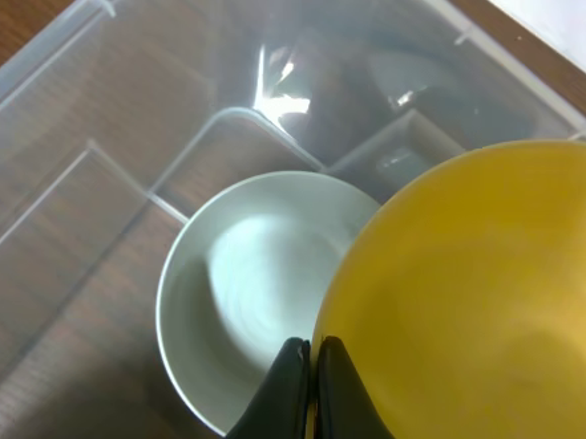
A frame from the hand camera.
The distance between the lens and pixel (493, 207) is 11.8 centimetres.
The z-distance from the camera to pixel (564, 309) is 12.4 centimetres.
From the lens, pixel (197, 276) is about 22.9 centimetres away.
